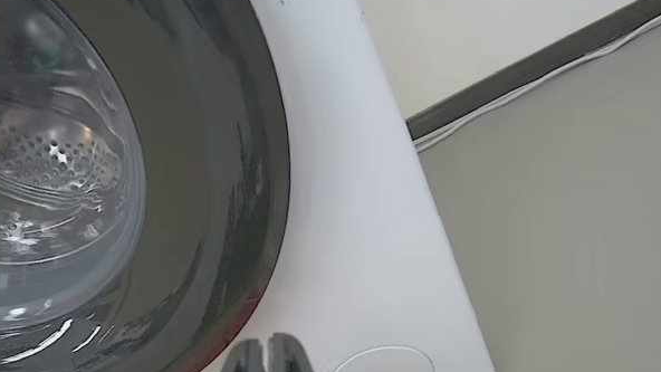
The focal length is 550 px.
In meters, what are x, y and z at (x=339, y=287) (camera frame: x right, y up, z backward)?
(0.007, -0.083, -0.447)

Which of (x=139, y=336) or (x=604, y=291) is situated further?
(x=604, y=291)

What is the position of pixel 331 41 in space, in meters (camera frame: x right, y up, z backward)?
(-0.001, 0.086, -0.348)

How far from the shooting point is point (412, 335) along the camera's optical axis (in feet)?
1.609

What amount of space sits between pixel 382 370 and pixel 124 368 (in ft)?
0.771

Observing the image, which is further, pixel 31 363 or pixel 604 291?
pixel 604 291

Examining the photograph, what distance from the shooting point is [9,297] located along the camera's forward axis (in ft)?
1.406

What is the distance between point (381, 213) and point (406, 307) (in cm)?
10.4

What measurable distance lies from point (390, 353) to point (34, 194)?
0.335 meters

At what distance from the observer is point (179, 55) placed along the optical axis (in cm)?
30.5

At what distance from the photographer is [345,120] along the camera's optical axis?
1.227ft

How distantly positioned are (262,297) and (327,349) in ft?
0.291

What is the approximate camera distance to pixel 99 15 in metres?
0.293

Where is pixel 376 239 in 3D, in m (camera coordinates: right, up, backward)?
(0.035, -0.042, -0.428)

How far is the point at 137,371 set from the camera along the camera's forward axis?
1.408 ft

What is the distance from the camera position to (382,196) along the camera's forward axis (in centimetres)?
41.0

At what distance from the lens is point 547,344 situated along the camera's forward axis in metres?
0.602

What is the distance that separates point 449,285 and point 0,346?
385 millimetres

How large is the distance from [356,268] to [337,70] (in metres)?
0.161

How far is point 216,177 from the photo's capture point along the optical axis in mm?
347
